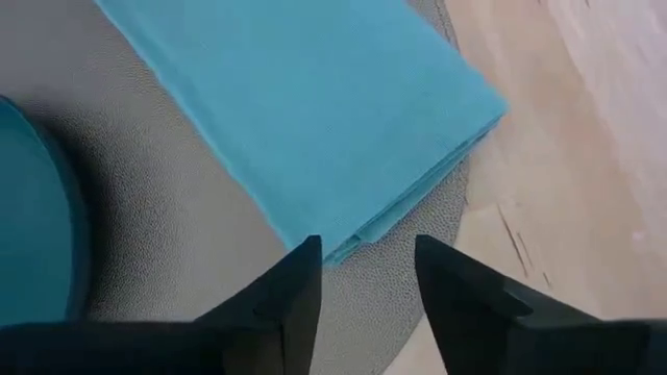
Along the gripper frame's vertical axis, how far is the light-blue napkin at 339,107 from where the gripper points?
Up by 1.4 inches
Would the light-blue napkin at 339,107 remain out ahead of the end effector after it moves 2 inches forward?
Yes
